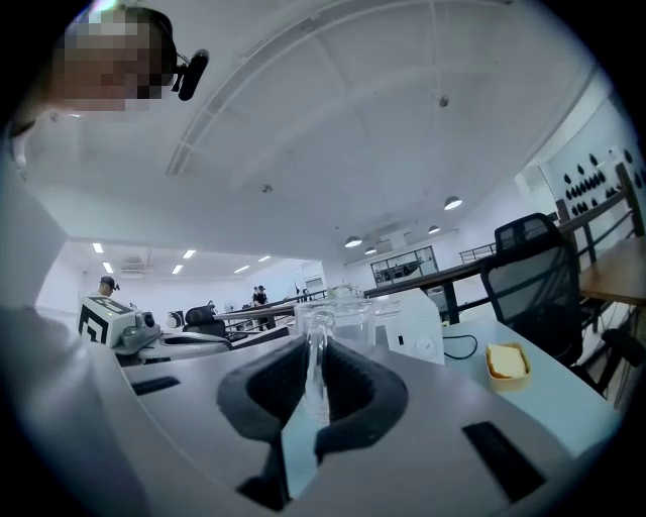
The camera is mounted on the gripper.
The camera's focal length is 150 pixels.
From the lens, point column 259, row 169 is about 2440 mm away.
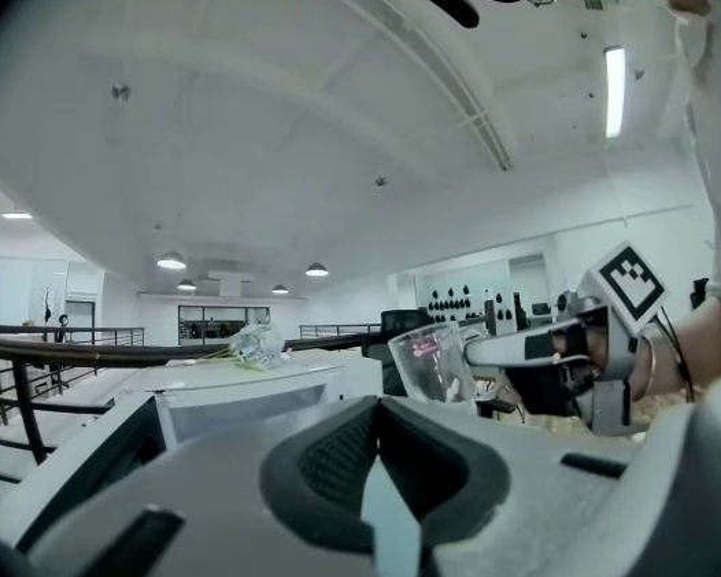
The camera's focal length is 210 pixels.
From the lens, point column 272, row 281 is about 6371 mm away.
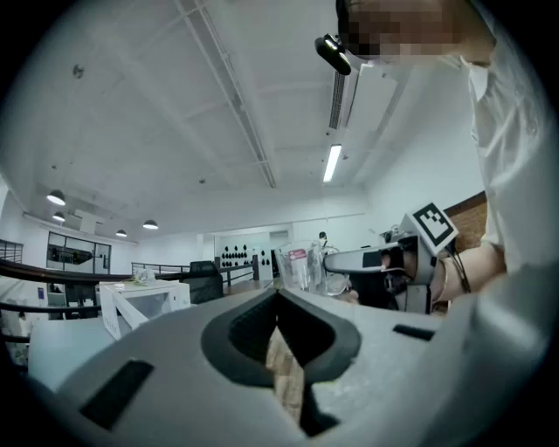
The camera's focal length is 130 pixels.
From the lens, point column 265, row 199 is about 4038 mm away.
